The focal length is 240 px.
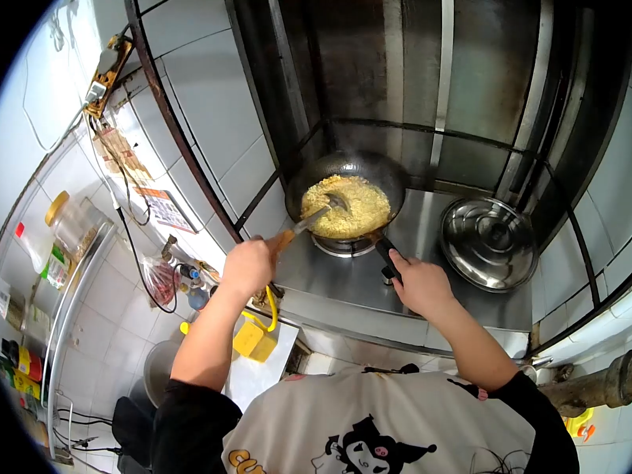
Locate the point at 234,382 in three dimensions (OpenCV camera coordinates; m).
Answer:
(-0.302, 0.507, 0.718)

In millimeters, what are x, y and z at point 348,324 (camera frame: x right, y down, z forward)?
(85, 240, 639)

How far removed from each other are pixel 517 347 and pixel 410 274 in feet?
1.684

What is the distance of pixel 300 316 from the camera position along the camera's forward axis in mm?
699

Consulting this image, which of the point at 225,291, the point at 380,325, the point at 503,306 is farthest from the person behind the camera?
the point at 503,306

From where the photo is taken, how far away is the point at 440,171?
2.559 ft

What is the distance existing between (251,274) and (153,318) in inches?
24.36

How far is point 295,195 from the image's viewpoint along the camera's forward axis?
640mm

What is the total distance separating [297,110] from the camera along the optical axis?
2.437ft

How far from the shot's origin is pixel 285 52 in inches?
23.62

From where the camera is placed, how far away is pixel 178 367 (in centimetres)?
28.3

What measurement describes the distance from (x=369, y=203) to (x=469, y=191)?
0.471 metres

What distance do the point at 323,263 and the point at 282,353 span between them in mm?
355

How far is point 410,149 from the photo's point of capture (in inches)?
29.18

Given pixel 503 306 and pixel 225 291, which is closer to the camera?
pixel 225 291

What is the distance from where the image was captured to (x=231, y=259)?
1.199 ft

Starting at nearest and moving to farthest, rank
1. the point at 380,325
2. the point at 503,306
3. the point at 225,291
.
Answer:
the point at 225,291
the point at 380,325
the point at 503,306

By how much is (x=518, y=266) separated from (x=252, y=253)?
0.678m

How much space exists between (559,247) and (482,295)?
38.1 centimetres

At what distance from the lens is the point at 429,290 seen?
1.084ft

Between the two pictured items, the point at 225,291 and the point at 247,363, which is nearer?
the point at 225,291

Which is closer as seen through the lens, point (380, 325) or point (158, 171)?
point (158, 171)

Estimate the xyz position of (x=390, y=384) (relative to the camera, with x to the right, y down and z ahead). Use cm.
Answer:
(10.0, 21.0, 28.7)
